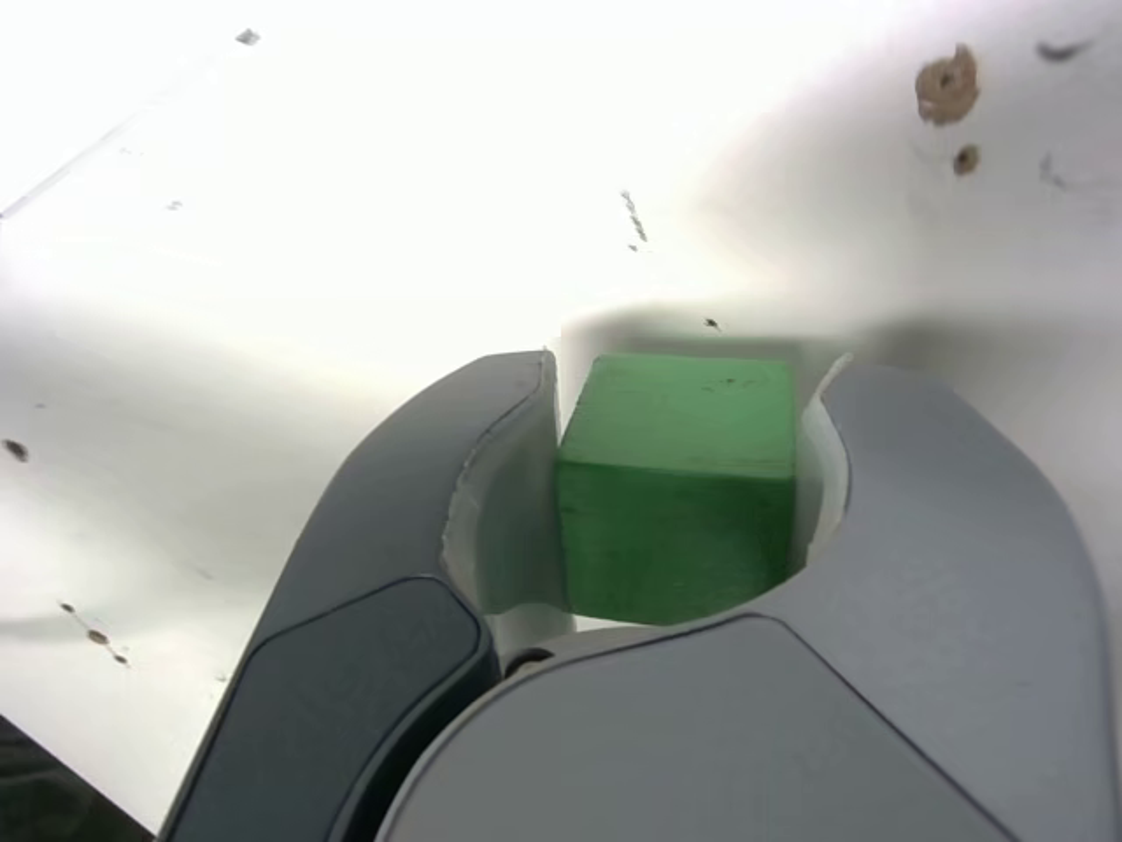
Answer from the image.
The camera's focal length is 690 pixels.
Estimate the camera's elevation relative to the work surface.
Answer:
0.153 m
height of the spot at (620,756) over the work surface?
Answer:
0.124 m
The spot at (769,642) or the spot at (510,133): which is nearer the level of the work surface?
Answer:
the spot at (510,133)
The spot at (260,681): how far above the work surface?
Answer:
0.120 m
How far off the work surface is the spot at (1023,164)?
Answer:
0.000 m
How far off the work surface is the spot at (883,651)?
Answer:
0.110 m
